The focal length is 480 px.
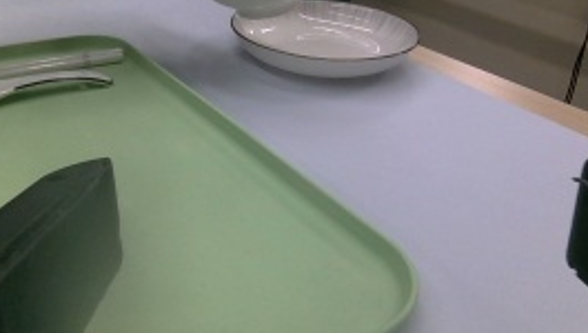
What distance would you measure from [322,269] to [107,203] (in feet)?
0.524

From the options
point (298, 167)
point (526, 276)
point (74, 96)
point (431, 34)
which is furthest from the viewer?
point (431, 34)

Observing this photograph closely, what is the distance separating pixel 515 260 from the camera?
25.2 cm

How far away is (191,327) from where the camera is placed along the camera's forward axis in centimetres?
20.2

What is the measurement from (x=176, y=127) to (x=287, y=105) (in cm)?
9.2

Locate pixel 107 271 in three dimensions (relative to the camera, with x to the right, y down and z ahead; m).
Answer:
(-0.034, 0.019, 0.088)

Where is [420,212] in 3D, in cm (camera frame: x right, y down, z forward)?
(7.3, 2.6, 28.0)

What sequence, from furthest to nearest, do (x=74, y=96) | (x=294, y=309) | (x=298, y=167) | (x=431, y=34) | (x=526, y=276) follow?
1. (x=431, y=34)
2. (x=74, y=96)
3. (x=298, y=167)
4. (x=526, y=276)
5. (x=294, y=309)

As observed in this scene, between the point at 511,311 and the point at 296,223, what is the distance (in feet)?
0.365

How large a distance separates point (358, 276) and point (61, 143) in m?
0.203

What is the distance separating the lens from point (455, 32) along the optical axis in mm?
1602

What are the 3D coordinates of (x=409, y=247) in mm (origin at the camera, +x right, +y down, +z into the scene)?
(61, 42, 255)

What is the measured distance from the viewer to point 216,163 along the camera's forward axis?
29.7 centimetres

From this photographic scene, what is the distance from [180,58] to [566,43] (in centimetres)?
131.1

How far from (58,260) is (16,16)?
523 mm

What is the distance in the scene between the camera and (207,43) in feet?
1.565

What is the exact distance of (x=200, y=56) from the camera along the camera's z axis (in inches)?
17.62

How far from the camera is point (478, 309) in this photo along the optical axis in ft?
0.735

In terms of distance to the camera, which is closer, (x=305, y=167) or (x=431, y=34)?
(x=305, y=167)

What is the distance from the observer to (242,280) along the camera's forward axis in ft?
0.734

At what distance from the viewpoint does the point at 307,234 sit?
0.825ft

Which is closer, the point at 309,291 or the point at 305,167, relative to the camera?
the point at 309,291

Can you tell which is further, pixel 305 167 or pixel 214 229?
pixel 305 167
